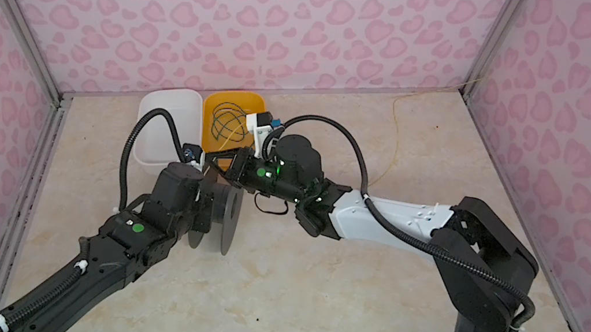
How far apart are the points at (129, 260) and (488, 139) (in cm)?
104.5
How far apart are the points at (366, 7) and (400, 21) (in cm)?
10.4
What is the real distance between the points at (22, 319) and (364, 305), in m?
0.646
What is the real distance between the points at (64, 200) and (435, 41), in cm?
102.5
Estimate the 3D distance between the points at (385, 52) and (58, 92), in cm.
92.5
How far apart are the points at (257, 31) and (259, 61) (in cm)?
9.9
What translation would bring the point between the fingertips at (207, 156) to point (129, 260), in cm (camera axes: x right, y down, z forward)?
-7.6, 11.3, -28.0
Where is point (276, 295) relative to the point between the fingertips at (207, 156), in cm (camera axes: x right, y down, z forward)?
13.6, 28.6, 5.3
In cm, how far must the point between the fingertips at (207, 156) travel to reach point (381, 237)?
35.4
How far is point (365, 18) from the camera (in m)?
1.082
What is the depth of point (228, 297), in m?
0.873
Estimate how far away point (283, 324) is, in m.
0.835
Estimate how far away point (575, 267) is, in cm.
89.2
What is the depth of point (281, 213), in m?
0.778
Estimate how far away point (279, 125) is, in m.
0.795
